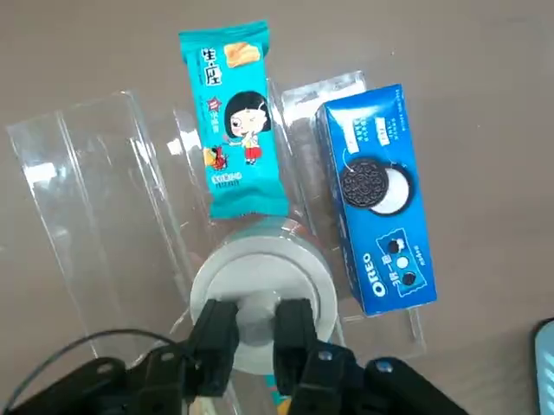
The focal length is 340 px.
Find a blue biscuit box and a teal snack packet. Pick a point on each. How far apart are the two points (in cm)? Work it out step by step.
Blue biscuit box: at (362, 129), depth ≈ 25.2 cm
Teal snack packet: at (223, 58), depth ≈ 20.6 cm
Difference across the image ≈ 10.2 cm
Depth difference = 25.2 - 20.6 = 4.6 cm
Distance = sqrt(difference across the image^2 + depth difference^2) = sqrt(10.2^2 + 4.6^2) = 11.2 cm
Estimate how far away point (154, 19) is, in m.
0.314
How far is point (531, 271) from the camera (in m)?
0.357
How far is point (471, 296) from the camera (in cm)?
36.1
